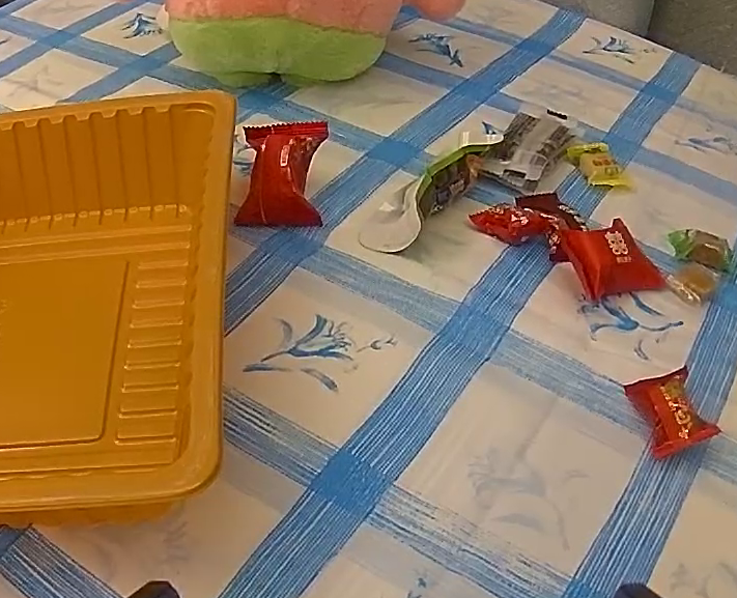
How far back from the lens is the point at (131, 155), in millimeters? 440 mm
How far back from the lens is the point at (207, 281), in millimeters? 321 mm
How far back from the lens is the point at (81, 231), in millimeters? 443 mm
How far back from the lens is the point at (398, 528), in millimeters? 311 mm
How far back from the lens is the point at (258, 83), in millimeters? 559 mm
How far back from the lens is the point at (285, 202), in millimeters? 434 mm
